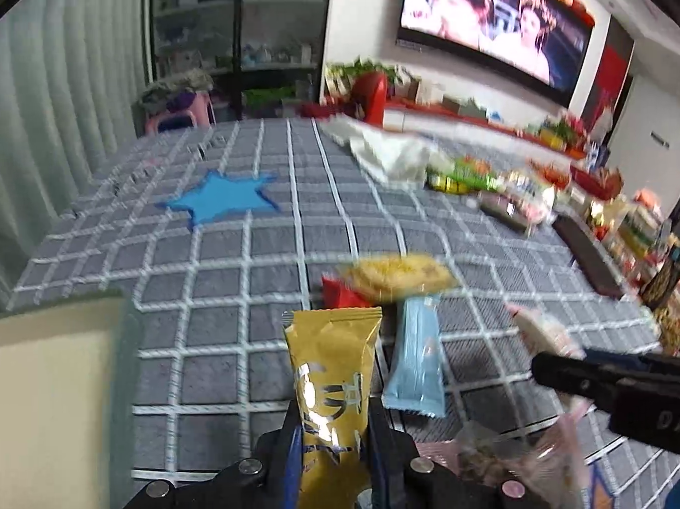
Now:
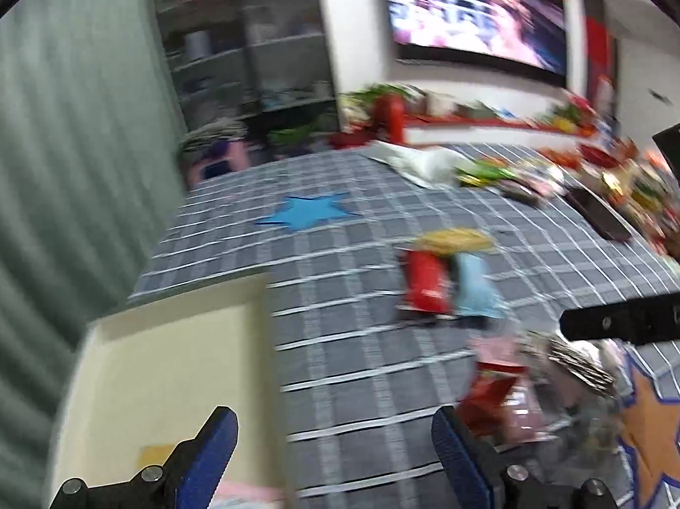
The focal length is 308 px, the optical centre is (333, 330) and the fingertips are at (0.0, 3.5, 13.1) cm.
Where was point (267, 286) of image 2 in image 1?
[139, 307]
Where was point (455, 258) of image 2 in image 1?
[395, 307]
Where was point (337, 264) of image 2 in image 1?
[236, 286]
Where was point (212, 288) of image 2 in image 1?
[72, 308]
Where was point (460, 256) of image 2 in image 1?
[403, 304]
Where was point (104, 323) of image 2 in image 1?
out of view
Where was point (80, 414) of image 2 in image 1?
out of view
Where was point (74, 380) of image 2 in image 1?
out of view
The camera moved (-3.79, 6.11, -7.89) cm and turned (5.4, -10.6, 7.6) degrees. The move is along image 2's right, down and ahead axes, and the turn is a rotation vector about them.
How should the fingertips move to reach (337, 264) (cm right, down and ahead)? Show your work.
In image 1: (236, 286)
Lens distortion: small
With the camera's turn undone = (236, 286) rotated by (-5.4, 10.6, -7.6) degrees = (293, 325)
Shift in y = 325 - 264 = 61 px
Pixels from centre = 325 - 330 = -5 px
Depth = (focal length * move down - pixels from centre * move ahead) / shift = (308 * 6.11 - (-5) * (-7.89)) / 61 = (1881.88 - 39.45) / 61 = 1842.43 / 61 = 30.2 cm
Right of the camera = (x - centre x) * depth / focal length = (337 - 333) * 30.2 / 308 = 0.4 cm
Down from the camera = (y - centre y) * depth / focal length = (264 - 330) * 30.2 / 308 = -6.5 cm
From the fingertips = (right, down, depth) - fingertips = (0.4, -6.5, 30.2) - (0.0, 3.5, 13.1) = (0.4, -10.0, 17.1) cm
Between the fingers? no
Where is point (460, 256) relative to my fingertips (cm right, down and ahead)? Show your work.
In image 1: (403, 304)
Lens distortion: too large to triangulate
Depth by eye ≈ 26.5 cm
Right of the camera ≈ 11.9 cm
Down from the camera ≈ -6.9 cm
From the fingertips = (right, down, depth) - fingertips = (11.9, -6.9, 26.5) - (0.0, 3.5, 13.1) = (11.9, -10.4, 13.4) cm
Between the fingers? no
